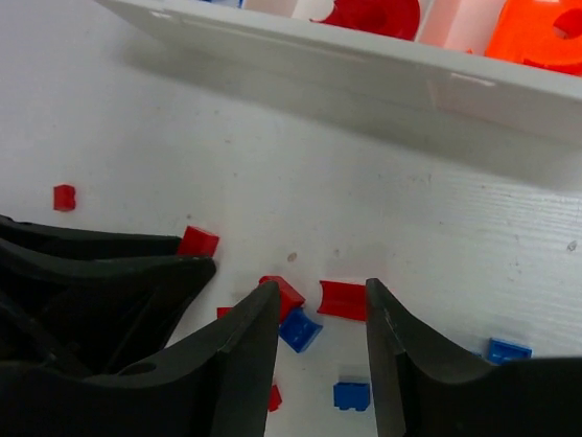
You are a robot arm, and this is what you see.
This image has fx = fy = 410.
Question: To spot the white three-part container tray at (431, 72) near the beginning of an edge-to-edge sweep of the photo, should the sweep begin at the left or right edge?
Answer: Right

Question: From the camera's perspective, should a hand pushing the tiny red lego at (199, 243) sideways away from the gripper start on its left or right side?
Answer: Right

